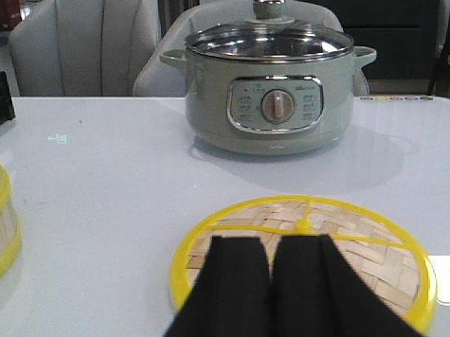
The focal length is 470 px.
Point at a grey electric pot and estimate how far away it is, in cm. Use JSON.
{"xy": [270, 77], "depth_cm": 56.0}
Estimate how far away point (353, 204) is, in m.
0.48
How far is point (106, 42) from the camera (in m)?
1.46
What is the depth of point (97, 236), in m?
0.46
